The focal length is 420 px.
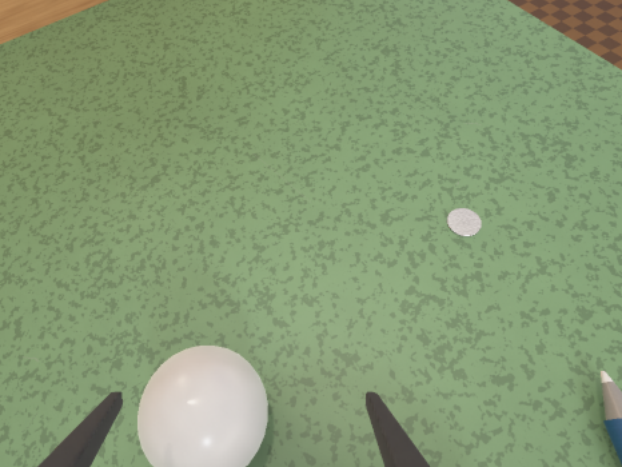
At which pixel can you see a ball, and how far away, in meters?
[202, 416], 0.194 meters

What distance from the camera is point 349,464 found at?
0.789 feet

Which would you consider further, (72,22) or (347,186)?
(72,22)

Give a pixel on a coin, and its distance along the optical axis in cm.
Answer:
(463,222), 30.4 cm

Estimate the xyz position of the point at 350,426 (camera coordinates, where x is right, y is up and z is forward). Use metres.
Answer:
(0.021, -0.109, 0.249)

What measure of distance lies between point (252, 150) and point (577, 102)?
0.27m

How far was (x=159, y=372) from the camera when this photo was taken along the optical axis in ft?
0.70

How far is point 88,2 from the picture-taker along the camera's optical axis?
18.58 inches

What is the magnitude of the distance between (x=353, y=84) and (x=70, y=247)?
0.28m

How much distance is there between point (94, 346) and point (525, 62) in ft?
1.36

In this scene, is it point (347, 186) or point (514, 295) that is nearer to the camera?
point (514, 295)

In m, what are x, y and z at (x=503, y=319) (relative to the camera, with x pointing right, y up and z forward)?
(0.117, -0.052, 0.273)

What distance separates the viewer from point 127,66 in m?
0.42

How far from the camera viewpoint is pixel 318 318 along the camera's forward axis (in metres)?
0.28

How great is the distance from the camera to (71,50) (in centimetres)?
43.9

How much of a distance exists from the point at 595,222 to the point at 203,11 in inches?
16.64

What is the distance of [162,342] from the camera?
278 mm

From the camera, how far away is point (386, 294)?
0.935 ft
